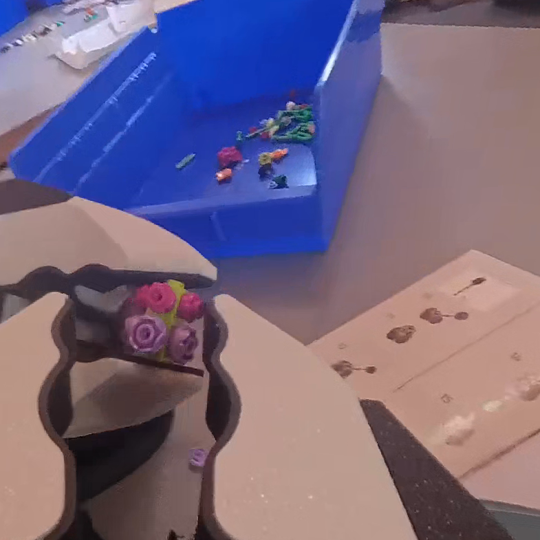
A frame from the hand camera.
the spot at pixel (309, 7)-to-spot at pixel (61, 87) depth gap - 203 millimetres
the spot at pixel (27, 69) behind the spot at pixel (51, 195) (depth) - 750 millimetres
closest between the spot at pixel (211, 27) and the spot at pixel (124, 434) - the spot at pixel (124, 434)
range to the spot at pixel (197, 404) - 284 millimetres
true distance the spot at pixel (211, 27) to the spot at pixel (309, 7) - 91 millimetres
